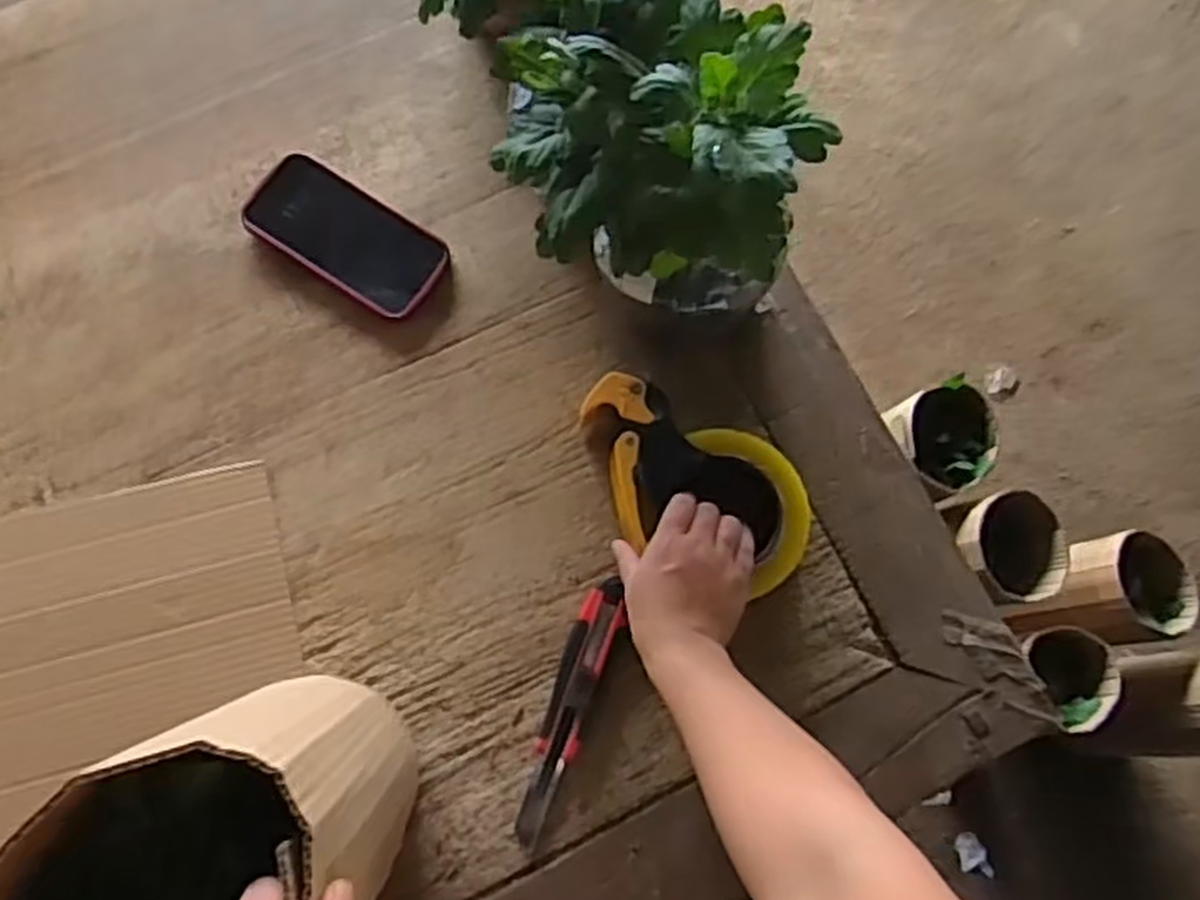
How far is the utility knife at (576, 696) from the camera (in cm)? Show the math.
Opposite edges: (617, 576), (517, 839)
Actual size parallel to the image plane ≈ 20.2 cm
Apparent size = √((617 - 517)² + (839 - 576)²) = 281 px
Focal length ≈ 890 px
Depth = focal length × actual size / apparent size = 890 × 20.2 / 281 = 64.0 cm
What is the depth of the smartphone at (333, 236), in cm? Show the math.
Opposite edges: (260, 181), (432, 291)
Actual size parallel to the image plane ≈ 16.3 cm
Apparent size = √((432 - 260)² + (291 - 181)²) = 204 px
Depth = focal length × actual size / apparent size = 890 × 16.3 / 204 = 71.1 cm
